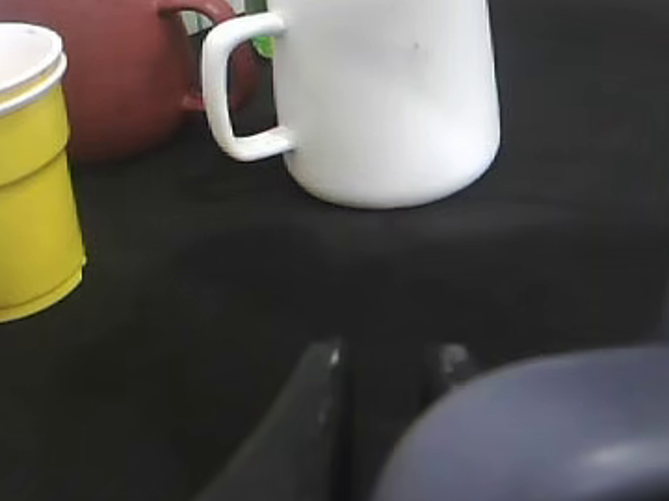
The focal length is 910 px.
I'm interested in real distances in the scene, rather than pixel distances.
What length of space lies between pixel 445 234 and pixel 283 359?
0.262ft

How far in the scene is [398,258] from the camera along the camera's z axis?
0.311 metres

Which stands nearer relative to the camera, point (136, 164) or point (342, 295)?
point (342, 295)

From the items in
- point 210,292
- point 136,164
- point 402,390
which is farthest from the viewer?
point 136,164

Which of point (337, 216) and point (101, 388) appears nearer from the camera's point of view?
point (101, 388)

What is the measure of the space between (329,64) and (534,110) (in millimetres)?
117

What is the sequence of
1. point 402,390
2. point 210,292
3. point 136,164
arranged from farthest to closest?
point 136,164, point 210,292, point 402,390

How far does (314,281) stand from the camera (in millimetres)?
306

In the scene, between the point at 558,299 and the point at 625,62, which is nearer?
the point at 558,299

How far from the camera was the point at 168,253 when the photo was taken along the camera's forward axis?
0.334 metres

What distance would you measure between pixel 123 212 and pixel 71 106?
0.057 m

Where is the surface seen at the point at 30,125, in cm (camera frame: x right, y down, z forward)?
(-9.4, -3.9, 28.5)

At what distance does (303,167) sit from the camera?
353 millimetres

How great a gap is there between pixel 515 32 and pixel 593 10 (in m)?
0.050

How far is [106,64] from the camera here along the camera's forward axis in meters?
0.383

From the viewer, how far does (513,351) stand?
10.37 inches

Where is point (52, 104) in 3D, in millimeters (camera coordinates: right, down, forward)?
(-90, -47, 293)

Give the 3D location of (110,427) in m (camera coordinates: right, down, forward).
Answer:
(-0.061, 0.048, 0.259)

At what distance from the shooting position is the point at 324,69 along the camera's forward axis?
0.324 metres

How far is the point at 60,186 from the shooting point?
0.308 metres

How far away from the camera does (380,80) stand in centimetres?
32.0

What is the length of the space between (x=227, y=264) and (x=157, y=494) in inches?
4.04

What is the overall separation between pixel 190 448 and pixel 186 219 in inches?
4.92
